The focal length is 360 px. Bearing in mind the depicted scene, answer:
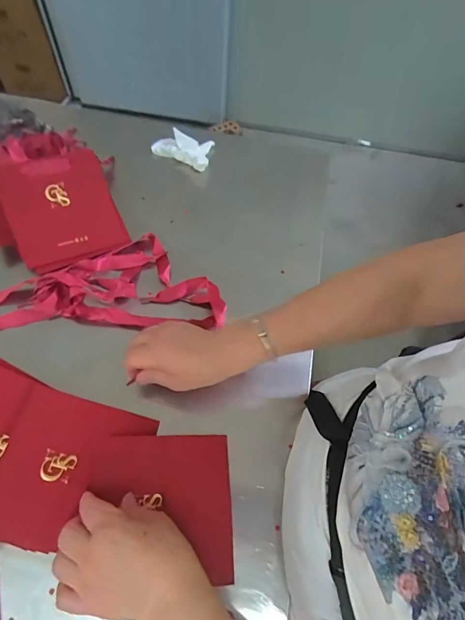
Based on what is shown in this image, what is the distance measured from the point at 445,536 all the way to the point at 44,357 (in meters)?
0.490

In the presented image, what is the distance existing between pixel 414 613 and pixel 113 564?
20.9 cm

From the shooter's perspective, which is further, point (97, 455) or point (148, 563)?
point (97, 455)

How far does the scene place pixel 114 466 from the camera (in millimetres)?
376

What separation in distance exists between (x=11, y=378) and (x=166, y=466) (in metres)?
0.190

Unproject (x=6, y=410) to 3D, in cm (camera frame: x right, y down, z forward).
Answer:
(-23.4, 10.3, 36.4)

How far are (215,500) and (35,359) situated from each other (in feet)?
1.025

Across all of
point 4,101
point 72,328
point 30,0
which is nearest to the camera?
point 72,328

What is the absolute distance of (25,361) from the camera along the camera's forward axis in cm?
48.9

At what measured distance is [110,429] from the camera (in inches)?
15.16

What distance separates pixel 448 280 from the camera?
30.1 cm

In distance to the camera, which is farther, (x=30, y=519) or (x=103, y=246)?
(x=103, y=246)

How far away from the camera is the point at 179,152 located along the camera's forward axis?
635 millimetres

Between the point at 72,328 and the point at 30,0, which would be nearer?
the point at 72,328

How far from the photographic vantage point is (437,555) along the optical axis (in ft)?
0.705

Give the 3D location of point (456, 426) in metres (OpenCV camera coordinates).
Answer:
(0.120, 0.063, 0.196)

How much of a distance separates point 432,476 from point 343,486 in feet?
0.225

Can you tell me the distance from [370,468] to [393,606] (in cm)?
8.2

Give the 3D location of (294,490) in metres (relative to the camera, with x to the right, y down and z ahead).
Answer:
(0.057, 0.168, 0.336)

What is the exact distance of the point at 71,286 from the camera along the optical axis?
0.490m

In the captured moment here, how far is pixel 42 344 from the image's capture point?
19.53 inches

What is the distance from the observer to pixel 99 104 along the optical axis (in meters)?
2.054

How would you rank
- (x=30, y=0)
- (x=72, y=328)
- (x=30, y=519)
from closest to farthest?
(x=30, y=519) → (x=72, y=328) → (x=30, y=0)
